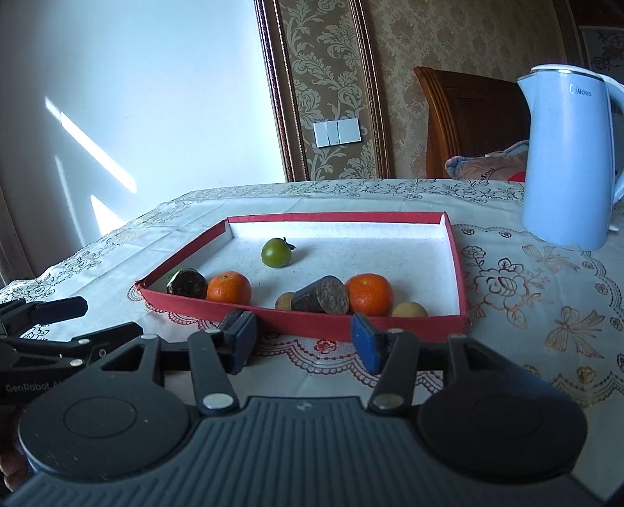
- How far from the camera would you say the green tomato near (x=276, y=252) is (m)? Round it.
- 0.33m
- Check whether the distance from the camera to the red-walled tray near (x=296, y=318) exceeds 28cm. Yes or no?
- no
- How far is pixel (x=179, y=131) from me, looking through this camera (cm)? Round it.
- 91cm
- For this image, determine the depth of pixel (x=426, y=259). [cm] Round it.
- 30cm
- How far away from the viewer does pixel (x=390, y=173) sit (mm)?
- 1162mm
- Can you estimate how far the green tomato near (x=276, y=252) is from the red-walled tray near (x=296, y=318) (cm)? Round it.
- 13cm
